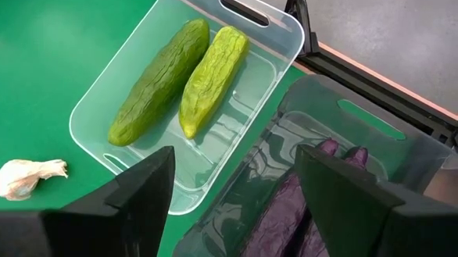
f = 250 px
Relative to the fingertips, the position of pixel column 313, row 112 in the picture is higher.
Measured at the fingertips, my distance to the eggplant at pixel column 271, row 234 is 140mm.
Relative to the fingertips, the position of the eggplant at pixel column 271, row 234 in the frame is lower.
